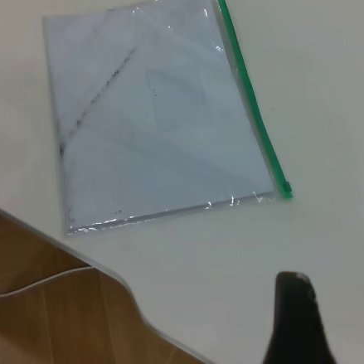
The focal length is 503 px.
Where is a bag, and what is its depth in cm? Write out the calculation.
Pixel: (152, 115)
Edge pixels: (54, 120), (252, 88)
Apparent size = √((252 − 54)² + (120 − 88)²) = 201 px
Actual size ≈ 23.8 cm
Depth = focal length × actual size / apparent size = 503 × 23.8 / 201 = 59.6 cm
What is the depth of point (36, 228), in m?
0.507
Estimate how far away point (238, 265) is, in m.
0.498
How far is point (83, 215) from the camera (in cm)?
51.6
